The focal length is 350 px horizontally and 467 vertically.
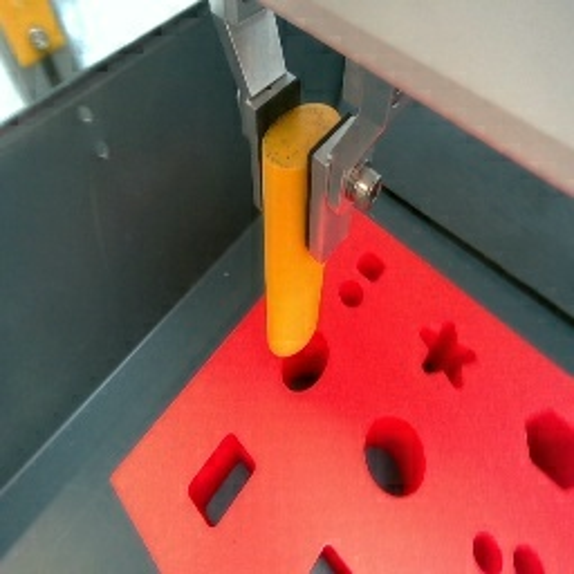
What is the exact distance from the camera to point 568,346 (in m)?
0.285

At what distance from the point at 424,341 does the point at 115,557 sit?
0.235 meters

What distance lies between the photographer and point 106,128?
0.763 feet

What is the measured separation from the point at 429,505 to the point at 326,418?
6.6cm

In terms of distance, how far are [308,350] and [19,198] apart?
7.71 inches

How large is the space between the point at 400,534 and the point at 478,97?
0.581 feet

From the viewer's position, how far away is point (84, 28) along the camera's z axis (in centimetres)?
24.7

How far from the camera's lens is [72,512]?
239mm

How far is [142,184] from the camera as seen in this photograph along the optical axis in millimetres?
262

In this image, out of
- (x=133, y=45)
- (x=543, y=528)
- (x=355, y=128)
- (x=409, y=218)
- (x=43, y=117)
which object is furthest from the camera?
(x=409, y=218)

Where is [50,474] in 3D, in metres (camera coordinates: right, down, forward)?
(-0.167, 0.102, 0.251)

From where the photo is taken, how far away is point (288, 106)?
0.130 m

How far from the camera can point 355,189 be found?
4.37 inches

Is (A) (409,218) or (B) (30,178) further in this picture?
(A) (409,218)

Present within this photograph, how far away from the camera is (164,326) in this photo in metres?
0.303

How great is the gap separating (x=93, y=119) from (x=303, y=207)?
0.173 m

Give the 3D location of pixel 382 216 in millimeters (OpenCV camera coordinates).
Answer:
(103, -53, 354)

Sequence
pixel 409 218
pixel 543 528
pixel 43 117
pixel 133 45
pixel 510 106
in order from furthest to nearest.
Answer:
pixel 409 218 > pixel 133 45 > pixel 43 117 > pixel 543 528 > pixel 510 106

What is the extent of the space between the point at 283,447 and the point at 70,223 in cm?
17.8

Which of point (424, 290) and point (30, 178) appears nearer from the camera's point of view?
point (30, 178)

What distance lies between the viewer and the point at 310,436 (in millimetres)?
210

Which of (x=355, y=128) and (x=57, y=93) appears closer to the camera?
(x=355, y=128)

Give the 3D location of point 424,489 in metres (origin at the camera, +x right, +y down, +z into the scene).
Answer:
(0.081, 0.086, 0.195)
